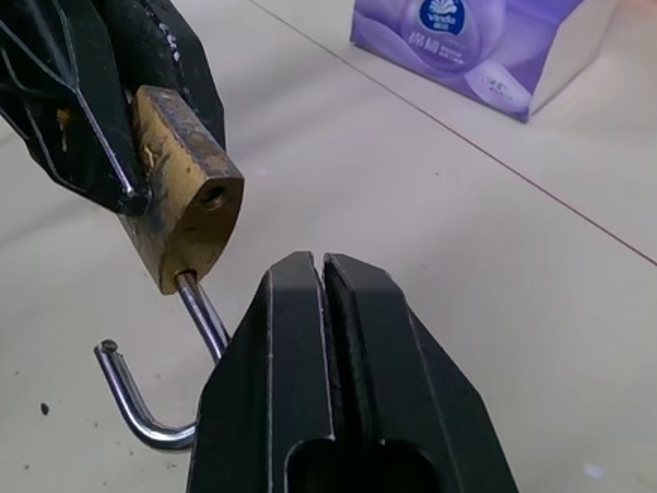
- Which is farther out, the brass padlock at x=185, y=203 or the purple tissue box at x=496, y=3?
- The purple tissue box.
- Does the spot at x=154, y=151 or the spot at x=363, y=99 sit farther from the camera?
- The spot at x=363, y=99.
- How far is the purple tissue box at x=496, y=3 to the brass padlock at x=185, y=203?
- 255 millimeters.
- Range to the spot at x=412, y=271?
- 246 millimeters.
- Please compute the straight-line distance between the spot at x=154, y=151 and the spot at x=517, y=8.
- 249 millimeters.
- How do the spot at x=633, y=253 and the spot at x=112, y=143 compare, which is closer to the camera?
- The spot at x=112, y=143.
